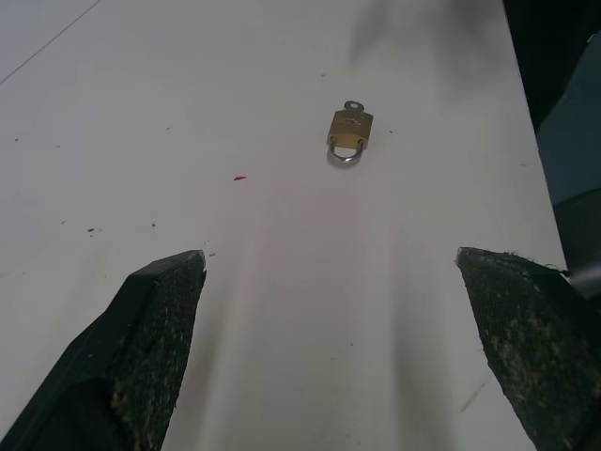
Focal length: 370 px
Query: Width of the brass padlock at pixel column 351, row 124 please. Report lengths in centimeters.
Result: I'd say 2.2 cm.
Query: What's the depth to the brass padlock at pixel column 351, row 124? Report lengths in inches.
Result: About 7.9 in.
